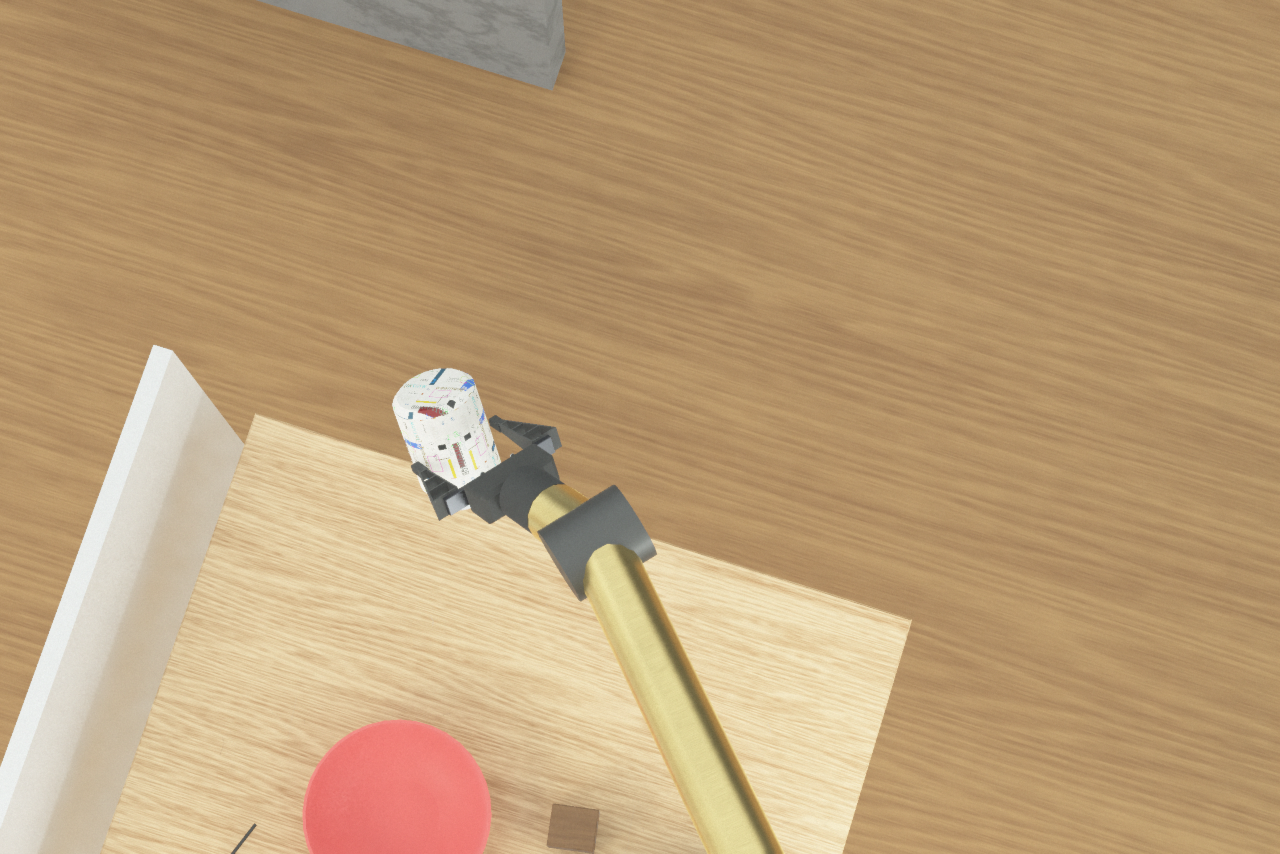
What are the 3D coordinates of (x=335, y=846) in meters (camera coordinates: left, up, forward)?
(0.305, -0.420, 2.657)

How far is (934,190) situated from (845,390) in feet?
1.047

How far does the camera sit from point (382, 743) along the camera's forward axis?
267.3 centimetres

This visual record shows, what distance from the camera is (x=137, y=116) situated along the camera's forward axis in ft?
12.459

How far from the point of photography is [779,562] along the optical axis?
3675mm

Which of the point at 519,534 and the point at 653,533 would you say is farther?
the point at 653,533

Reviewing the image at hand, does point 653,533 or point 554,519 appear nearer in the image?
point 554,519

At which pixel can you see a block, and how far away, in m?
(573,828), 2.626 m

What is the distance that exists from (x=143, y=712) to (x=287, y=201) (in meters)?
1.007

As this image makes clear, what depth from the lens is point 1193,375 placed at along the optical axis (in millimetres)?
3728

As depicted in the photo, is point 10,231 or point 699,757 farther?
point 10,231

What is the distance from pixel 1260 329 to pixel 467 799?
1585 millimetres

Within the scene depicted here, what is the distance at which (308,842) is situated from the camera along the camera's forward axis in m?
2.620

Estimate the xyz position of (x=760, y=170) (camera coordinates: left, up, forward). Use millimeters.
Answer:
(-172, 366, 3784)

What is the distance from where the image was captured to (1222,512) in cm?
369.1

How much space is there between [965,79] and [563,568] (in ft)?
5.654

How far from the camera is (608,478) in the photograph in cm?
369.7

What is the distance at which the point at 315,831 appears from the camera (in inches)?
104.02
